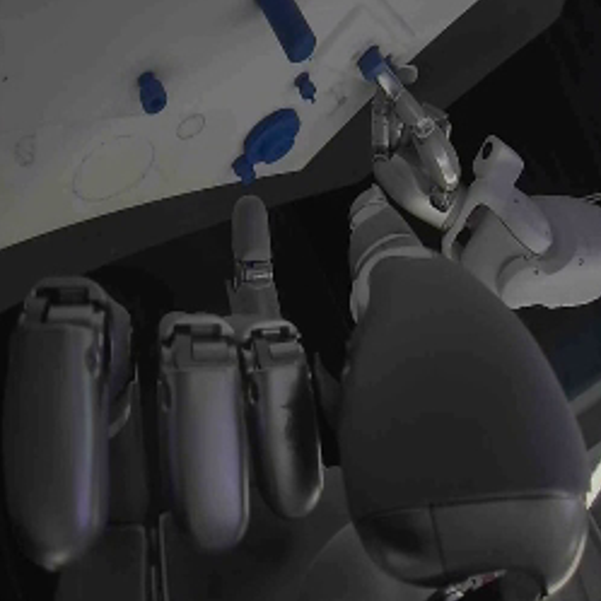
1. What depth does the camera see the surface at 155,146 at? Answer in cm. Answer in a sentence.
It's roughly 21.2 cm from the lens.
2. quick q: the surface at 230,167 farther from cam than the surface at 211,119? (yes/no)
yes
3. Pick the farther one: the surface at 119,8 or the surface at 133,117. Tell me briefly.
Looks like the surface at 133,117.
